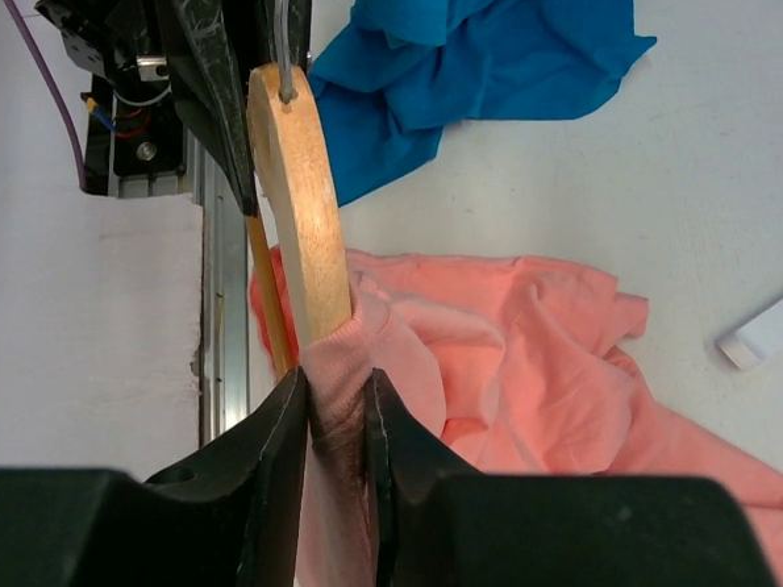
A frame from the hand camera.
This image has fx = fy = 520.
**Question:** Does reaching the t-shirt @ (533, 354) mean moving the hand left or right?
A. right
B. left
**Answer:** A

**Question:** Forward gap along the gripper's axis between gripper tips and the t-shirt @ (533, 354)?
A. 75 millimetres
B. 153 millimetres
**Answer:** B

